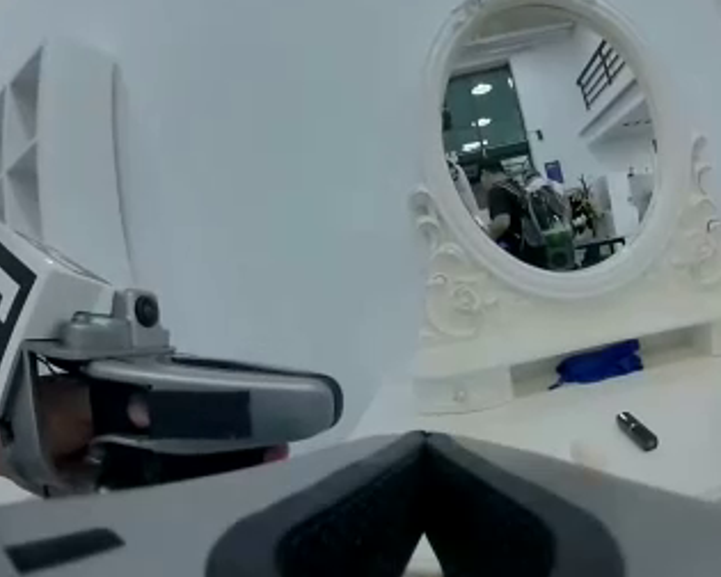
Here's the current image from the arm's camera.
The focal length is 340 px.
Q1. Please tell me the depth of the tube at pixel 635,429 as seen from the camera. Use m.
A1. 0.35 metres.

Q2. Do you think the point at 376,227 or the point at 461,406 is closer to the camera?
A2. The point at 461,406.

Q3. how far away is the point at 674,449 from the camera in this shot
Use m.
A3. 0.30 metres.

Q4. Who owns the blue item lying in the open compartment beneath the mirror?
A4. The photo does not show who owns the blue item.

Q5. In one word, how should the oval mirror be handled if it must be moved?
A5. Carefully

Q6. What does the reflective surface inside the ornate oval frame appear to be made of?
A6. Mirrored glass

